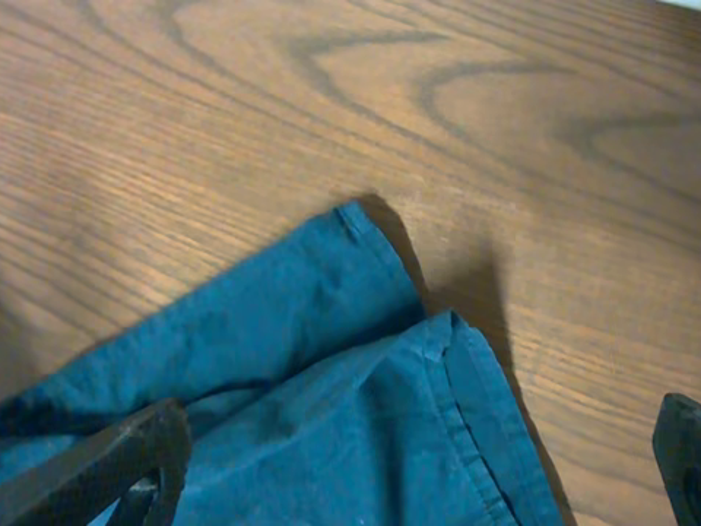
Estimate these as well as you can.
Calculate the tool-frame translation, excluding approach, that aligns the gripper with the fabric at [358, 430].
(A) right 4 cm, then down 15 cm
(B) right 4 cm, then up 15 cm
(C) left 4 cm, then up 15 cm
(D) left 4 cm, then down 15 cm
D
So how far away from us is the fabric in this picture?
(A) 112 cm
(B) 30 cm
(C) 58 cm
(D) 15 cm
B
